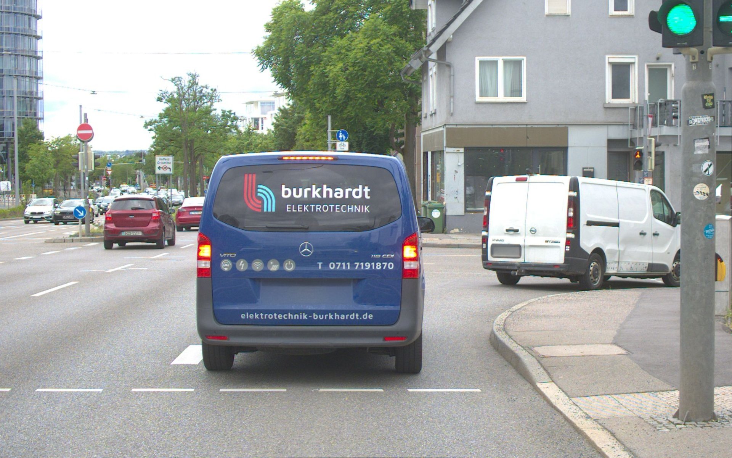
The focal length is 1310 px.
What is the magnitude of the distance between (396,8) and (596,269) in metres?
38.9

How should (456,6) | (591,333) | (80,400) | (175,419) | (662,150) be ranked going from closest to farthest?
1. (175,419)
2. (80,400)
3. (591,333)
4. (662,150)
5. (456,6)

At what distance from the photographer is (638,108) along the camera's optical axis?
43.6m

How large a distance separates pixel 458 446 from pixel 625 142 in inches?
1454

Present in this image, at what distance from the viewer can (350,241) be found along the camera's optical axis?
9.91 metres

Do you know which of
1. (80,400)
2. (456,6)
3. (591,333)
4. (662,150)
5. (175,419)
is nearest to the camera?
(175,419)

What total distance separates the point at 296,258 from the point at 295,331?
0.55 meters

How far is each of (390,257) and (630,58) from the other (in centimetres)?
3517

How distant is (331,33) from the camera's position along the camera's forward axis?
6085 cm

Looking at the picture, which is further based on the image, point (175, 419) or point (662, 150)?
point (662, 150)

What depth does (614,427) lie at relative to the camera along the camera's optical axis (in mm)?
8621

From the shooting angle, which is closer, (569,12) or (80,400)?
(80,400)

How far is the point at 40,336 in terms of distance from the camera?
14.0m

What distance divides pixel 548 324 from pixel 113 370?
531 cm

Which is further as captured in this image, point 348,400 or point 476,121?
point 476,121

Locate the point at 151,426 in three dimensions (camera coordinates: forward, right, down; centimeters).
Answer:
(867, -141, 133)

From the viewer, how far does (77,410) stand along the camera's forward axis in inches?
367

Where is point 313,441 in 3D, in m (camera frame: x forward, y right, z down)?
(8.22, -0.31, 1.36)

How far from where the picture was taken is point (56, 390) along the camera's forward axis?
10237 mm

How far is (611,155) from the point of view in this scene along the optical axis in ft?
143

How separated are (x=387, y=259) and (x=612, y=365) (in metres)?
2.39

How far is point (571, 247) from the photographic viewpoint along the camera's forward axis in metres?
21.5

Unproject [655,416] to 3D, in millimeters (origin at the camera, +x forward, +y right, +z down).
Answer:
(8975, 2005, 1307)
